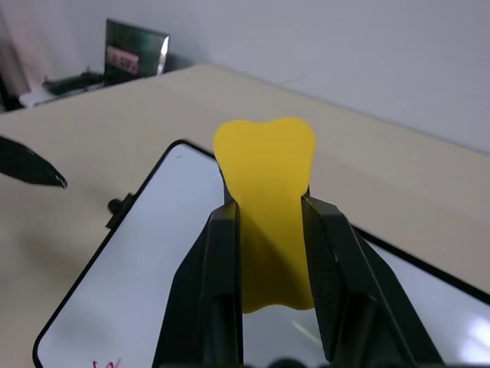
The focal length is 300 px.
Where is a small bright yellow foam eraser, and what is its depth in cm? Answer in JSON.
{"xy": [264, 159], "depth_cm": 10.2}
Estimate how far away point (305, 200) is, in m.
0.10
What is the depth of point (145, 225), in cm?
23.2
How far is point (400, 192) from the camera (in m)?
0.38
